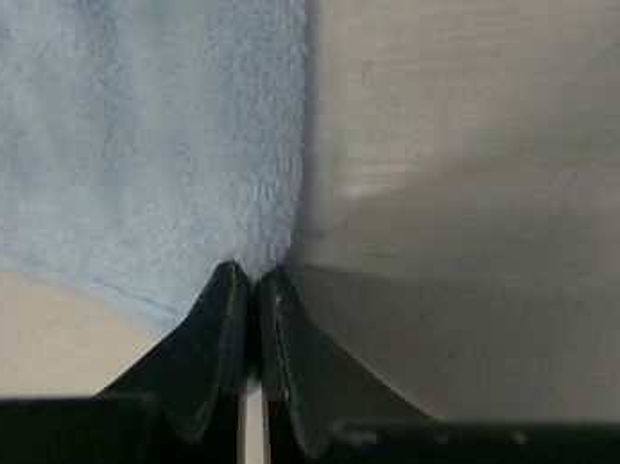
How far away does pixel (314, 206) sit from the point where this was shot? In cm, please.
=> It's 14.4cm away.
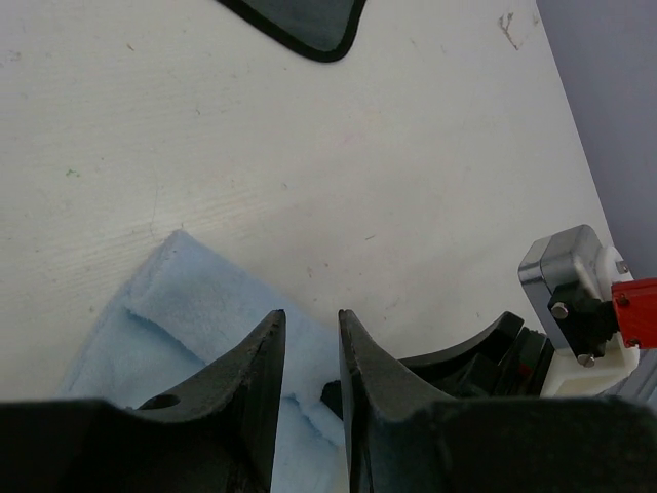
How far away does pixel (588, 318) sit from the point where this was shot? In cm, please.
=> It's 14.0cm away.
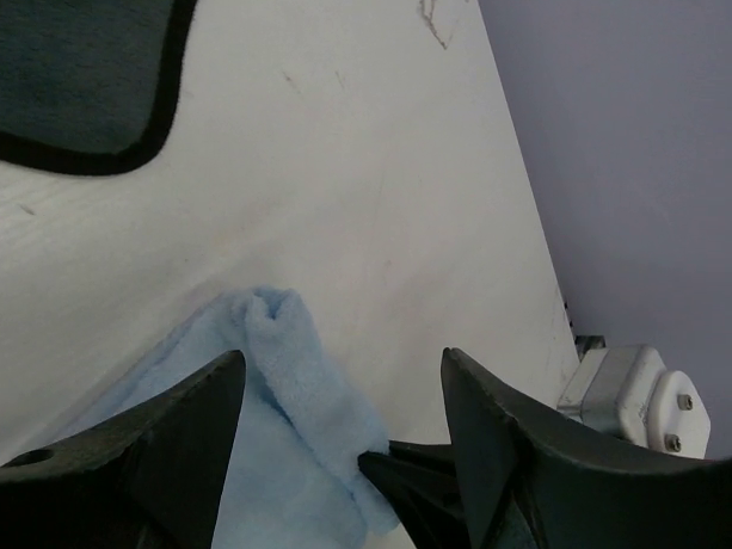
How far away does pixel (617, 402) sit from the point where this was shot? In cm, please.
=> It's 14.4cm away.
